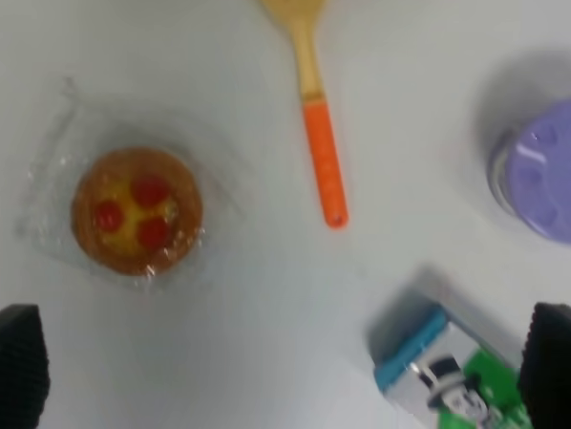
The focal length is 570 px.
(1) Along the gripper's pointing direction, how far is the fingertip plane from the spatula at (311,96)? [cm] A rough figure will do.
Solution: 21 centimeters or so.
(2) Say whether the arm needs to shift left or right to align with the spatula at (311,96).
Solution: I'm going with right.
